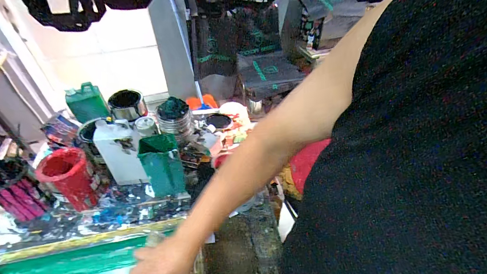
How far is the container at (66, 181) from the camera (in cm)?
68.0
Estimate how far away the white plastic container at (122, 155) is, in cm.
68.5
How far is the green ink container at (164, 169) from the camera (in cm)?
68.2
